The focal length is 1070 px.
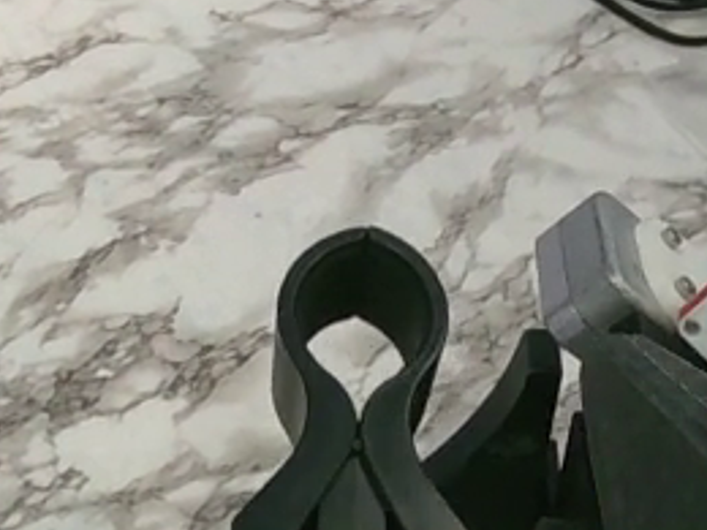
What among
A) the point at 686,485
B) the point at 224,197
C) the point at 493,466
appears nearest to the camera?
the point at 686,485

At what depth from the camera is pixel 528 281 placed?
590 mm

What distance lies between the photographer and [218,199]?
0.603 metres

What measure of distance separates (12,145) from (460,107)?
275 mm

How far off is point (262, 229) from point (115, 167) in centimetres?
9.6

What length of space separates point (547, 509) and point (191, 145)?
0.362 metres

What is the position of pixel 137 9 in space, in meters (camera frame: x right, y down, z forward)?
(-0.144, -0.170, 0.701)

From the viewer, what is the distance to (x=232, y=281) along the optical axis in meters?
0.569

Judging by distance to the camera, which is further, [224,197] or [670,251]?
[224,197]

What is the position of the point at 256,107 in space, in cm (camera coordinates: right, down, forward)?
(-6.0, -9.7, 65.4)

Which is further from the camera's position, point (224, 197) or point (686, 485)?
point (224, 197)

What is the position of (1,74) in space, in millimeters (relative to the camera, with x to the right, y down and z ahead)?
(-217, -118, 649)

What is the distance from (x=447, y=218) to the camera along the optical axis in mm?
613

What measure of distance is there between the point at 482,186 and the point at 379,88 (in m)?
0.100

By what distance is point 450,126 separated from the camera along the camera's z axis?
0.661m

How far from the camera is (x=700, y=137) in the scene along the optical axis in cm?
68.1

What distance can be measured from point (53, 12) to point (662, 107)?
1.325 feet

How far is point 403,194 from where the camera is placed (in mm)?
622

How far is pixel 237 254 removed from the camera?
58.0 centimetres

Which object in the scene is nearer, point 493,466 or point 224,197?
point 493,466

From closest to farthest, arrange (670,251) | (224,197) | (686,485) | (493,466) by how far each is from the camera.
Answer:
(686,485) < (670,251) < (493,466) < (224,197)

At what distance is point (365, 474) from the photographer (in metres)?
0.243

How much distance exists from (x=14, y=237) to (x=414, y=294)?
356 millimetres
